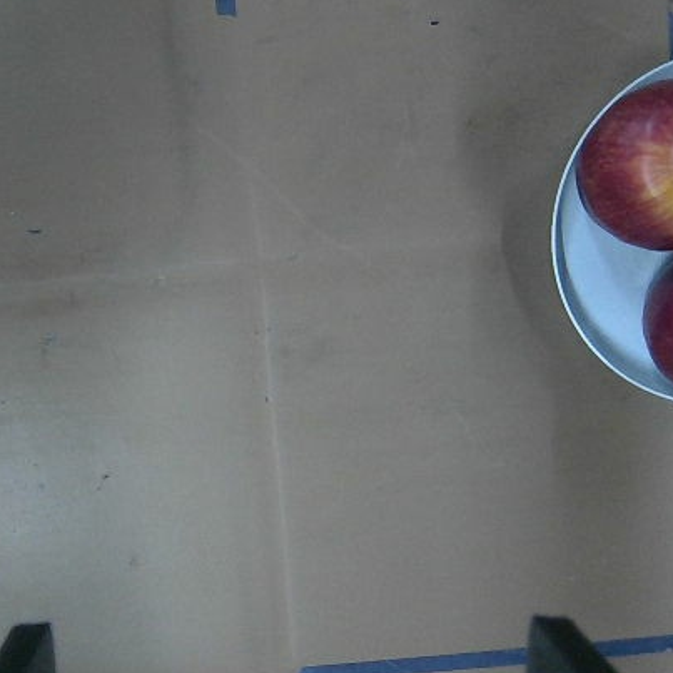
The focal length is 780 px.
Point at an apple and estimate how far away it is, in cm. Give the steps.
Pixel: (668, 162)
Edges: (668, 80), (668, 249)
Apparent size = 249 - 80 = 169 px
Actual size ~ 7.7 cm
Distance from the camera = focal length * actual size / apparent size = 780 * 7.7 / 169 = 35.5 cm
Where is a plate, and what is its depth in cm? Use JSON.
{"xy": [605, 274], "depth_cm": 41.2}
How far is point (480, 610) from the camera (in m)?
0.446
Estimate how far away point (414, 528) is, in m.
0.440
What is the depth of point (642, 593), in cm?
44.4
